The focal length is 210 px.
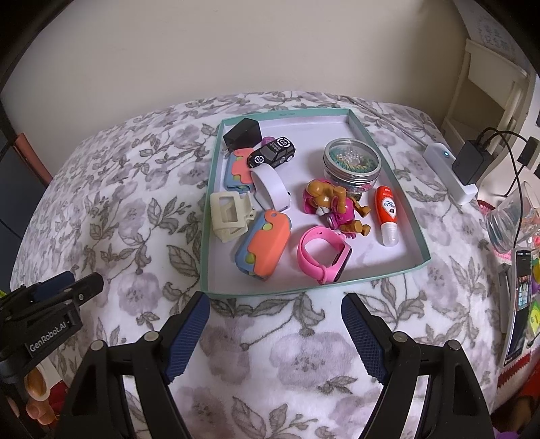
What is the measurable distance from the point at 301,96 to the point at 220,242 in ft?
1.252

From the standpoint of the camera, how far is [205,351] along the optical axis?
6.89 inches

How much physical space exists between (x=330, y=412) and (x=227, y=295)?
0.152m

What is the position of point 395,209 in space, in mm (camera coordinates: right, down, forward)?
(141, -33, 211)

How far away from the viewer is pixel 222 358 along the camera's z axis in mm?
171

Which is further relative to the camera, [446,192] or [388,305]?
[446,192]

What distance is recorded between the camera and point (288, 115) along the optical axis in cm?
31.5

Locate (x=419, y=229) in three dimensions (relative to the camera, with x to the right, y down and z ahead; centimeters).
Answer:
(15.7, -0.9, 18.4)

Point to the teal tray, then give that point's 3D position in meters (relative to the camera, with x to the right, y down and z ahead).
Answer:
(422, 250), at (0.158, 0.013, 0.180)

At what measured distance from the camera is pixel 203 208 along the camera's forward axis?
10.16 inches

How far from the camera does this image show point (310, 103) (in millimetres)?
372

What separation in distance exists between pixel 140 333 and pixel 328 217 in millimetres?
248

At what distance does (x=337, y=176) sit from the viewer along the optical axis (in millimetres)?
209

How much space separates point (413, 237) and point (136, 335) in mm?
336

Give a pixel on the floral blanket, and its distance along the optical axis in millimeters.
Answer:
[135, 209], 273 millimeters

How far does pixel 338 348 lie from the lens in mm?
167

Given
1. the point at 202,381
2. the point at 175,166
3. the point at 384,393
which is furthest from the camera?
the point at 175,166

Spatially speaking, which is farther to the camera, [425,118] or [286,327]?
[425,118]

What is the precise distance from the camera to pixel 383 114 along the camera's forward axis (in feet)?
1.135
